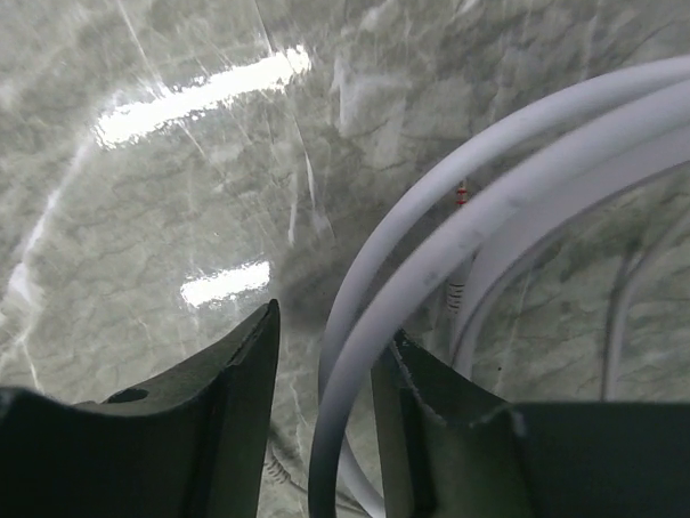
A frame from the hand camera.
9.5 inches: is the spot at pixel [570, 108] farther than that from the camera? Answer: nope
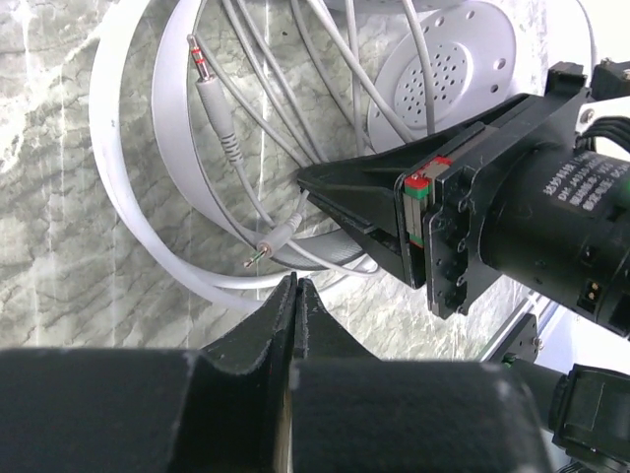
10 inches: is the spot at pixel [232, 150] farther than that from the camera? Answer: nope
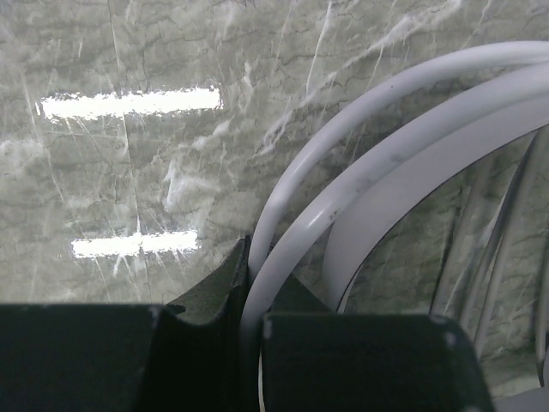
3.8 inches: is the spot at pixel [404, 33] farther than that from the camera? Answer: yep
